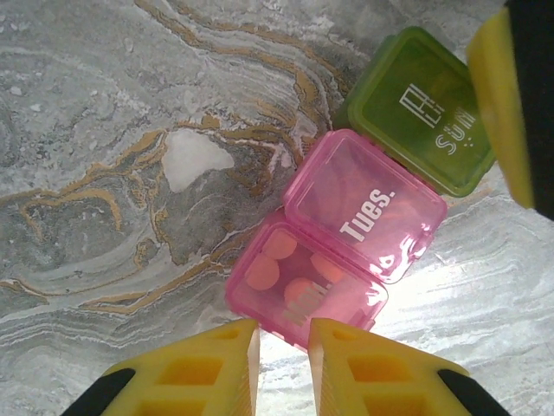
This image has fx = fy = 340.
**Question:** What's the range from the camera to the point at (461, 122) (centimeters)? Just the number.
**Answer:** 8.7

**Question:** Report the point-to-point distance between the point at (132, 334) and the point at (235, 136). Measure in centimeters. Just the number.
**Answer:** 7.4

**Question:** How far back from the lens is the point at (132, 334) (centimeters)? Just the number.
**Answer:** 11.3

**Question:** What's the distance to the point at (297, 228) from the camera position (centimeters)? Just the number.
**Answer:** 9.5

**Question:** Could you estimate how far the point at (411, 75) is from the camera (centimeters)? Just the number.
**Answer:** 8.5

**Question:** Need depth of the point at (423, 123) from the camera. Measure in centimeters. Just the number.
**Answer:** 8.6

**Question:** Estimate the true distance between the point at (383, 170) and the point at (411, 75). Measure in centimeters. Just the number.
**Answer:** 2.5

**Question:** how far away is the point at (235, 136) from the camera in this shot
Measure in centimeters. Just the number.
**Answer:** 10.6

